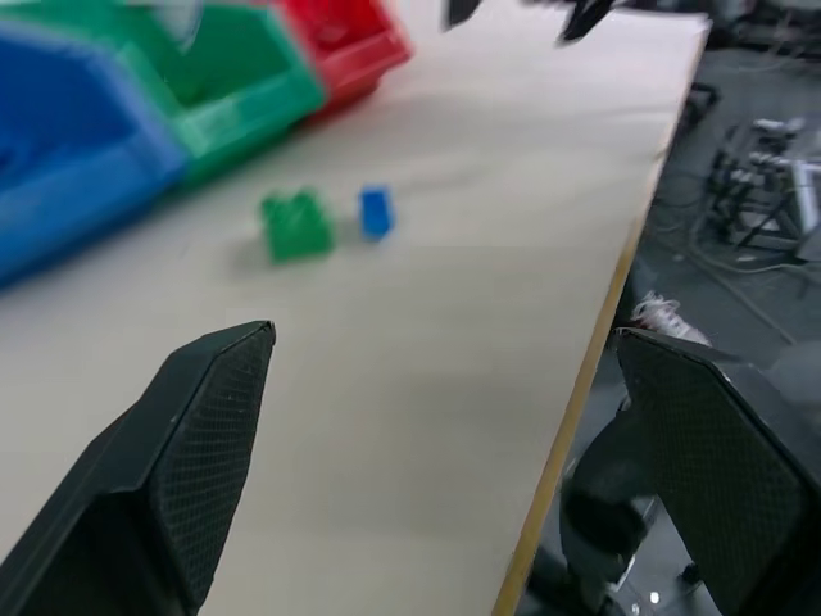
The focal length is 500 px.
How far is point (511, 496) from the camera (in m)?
0.154
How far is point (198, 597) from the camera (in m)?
0.066
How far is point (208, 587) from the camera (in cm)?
7.0
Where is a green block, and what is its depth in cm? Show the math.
Position in the image: (298, 227)
Edges: (266, 230), (325, 218)
Apparent size = sqrt((325 - 266)^2 + (230 - 218)^2) = 60 px
Physical size: about 2.8 cm
Distance = focal length * physical size / apparent size = 500 * 2.8 / 60 = 23.3 cm
